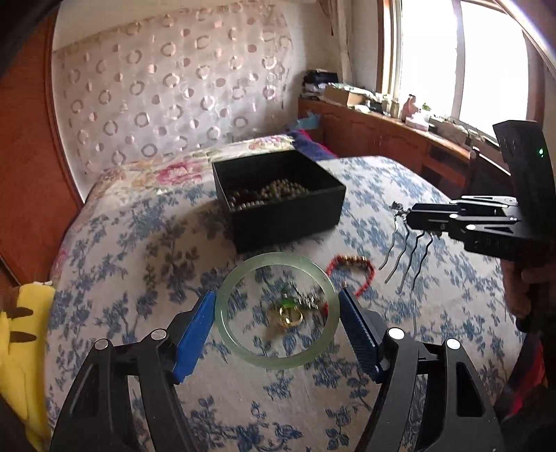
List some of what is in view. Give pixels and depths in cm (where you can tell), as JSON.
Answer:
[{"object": "black box", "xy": [278, 198]}, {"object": "cluttered wooden cabinet", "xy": [382, 128], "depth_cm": 125.2}, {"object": "yellow plush toy", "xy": [21, 333]}, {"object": "red beaded bracelet", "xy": [351, 269]}, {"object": "pale green jade bangle", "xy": [239, 340]}, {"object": "green stone", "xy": [288, 303], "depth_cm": 17.8}]

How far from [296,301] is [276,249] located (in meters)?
0.068

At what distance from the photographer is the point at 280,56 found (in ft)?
5.128

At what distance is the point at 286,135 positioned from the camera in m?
1.445

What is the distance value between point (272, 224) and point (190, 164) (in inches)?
43.28

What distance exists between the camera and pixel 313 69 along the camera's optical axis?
176.7 centimetres

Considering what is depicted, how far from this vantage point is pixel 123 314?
16.1 cm

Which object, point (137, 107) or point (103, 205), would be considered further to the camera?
point (137, 107)

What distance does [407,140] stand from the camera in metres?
1.105

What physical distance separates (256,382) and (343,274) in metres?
0.130

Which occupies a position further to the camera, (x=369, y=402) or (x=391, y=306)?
(x=391, y=306)

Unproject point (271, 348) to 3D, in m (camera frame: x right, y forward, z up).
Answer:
(-0.005, 0.151, -0.087)

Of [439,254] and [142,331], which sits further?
[439,254]

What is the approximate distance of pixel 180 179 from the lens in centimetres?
97.9

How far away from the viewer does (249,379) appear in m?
0.131

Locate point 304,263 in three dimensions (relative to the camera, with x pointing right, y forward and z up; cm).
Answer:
(1.6, 12.9, -1.6)

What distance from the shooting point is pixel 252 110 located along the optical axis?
185.9 centimetres

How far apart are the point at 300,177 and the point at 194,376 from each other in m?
0.279
